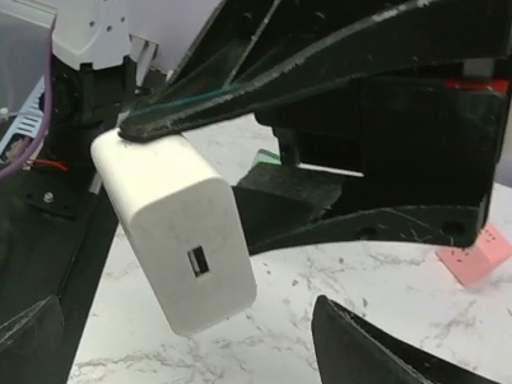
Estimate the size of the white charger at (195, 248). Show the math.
True size ≈ 6.2 cm
Opposite edges: (147, 143), (227, 318)
Size in the image = √((227 - 147)² + (318 - 143)²) = 192 px
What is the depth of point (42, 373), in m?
0.133
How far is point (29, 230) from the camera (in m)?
0.525
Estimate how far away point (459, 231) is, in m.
0.191
